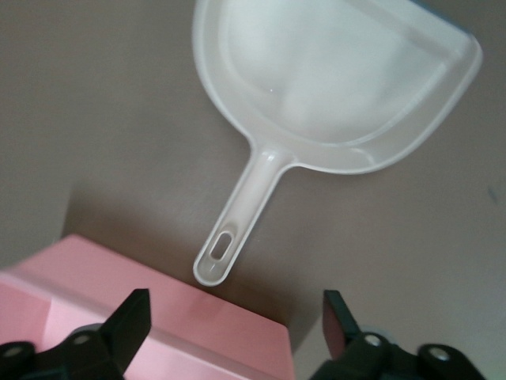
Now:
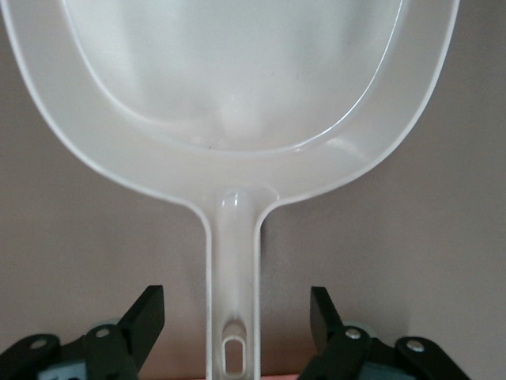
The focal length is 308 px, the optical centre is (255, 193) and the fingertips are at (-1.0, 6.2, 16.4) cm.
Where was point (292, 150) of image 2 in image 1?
[315, 144]
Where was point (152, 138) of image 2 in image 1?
[235, 91]
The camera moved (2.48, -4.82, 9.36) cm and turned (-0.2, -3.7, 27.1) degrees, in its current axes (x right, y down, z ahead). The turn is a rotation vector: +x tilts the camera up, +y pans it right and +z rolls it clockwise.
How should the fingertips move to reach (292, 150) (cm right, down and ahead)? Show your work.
In image 1: (315, 144)
Lens distortion: small
Without the rotation = (315, 144) rotated by (0.2, 3.7, -27.1) degrees = (306, 115)
Shift in y = 115 - 150 = -35 px
Pixels from centre = 115 - 193 = -78 px
Depth = (focal length * move down - pixels from centre * move ahead) / shift = (308 * (-4.82) - (-78) * 9.36) / (-35) = (-1484.56 - (-730.08)) / (-35) = -754.48 / (-35) = 21.6 cm
Right of the camera = (x - centre x) * depth / focal length = (292 - 255) * 21.6 / 308 = 2.6 cm
Down from the camera = (y - centre y) * depth / focal length = (150 - 193) * 21.6 / 308 = -3.0 cm
Offset = (right, down, depth) - fingertips = (2.6, -3.0, 21.6) - (-1.0, 6.2, 16.4) = (3.6, -9.2, 5.2) cm
Would closing now pinch that exact spot? no
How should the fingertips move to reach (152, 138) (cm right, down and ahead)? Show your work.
In image 1: (235, 91)
Lens distortion: small
Without the rotation = (235, 91) rotated by (0.2, 3.7, -27.1) degrees = (210, 106)
Shift in x = 210 - 152 = 58 px
Pixels from centre = 210 - 255 = -45 px
Depth = (focal length * move right - pixels from centre * move ahead) / shift = (308 * 2.48 - (-45) * 9.36) / 58 = (763.84 - (-421.2)) / 58 = 1185.04 / 58 = 20.4 cm
Right of the camera = (x - centre x) * depth / focal length = (152 - 255) * 20.4 / 308 = -6.8 cm
Down from the camera = (y - centre y) * depth / focal length = (138 - 193) * 20.4 / 308 = -3.6 cm
Offset = (right, down, depth) - fingertips = (-6.8, -3.6, 20.4) - (-1.0, 6.2, 16.4) = (-5.8, -9.8, 4.0) cm
Would closing now pinch that exact spot? no
